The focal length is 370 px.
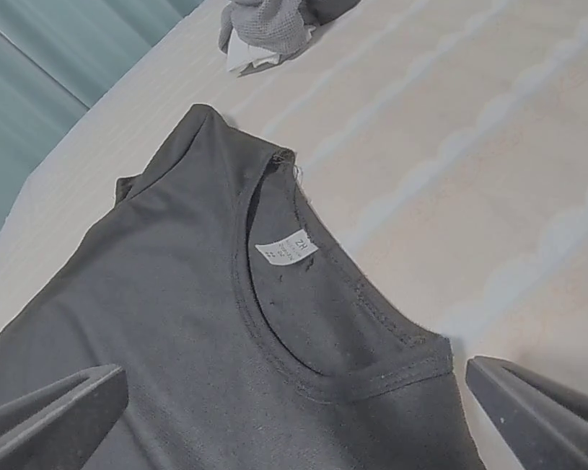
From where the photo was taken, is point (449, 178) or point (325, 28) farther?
point (325, 28)

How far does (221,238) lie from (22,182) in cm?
195.0

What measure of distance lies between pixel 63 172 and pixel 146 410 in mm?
871

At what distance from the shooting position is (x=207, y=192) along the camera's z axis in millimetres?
301

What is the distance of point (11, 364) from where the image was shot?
0.391 metres

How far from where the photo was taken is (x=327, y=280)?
19.5 cm

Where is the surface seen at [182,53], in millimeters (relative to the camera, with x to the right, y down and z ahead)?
(-252, -404, 758)

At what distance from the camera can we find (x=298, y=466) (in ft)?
0.489

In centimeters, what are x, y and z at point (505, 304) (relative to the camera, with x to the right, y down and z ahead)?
(8.4, 2.9, 13.8)

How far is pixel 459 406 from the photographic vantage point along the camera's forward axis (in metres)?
0.127

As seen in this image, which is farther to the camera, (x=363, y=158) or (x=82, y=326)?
(x=82, y=326)

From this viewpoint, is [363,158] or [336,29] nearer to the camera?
[363,158]

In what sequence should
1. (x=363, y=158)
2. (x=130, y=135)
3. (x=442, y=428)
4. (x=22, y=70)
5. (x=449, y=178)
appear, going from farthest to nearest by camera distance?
(x=22, y=70)
(x=130, y=135)
(x=363, y=158)
(x=449, y=178)
(x=442, y=428)

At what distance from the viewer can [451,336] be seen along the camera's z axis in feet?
0.479

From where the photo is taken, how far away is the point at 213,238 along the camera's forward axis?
0.266 m

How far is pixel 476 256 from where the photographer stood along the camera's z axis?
15.6 centimetres

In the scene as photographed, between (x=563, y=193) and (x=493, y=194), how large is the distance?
3.2 cm

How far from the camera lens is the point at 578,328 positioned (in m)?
0.115

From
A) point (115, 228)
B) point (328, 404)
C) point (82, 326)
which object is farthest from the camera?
point (115, 228)

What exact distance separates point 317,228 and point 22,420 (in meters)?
0.174

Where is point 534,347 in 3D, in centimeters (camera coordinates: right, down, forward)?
(8.8, 4.3, 12.3)

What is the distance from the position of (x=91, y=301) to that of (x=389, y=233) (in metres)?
0.297

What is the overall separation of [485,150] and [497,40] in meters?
0.095
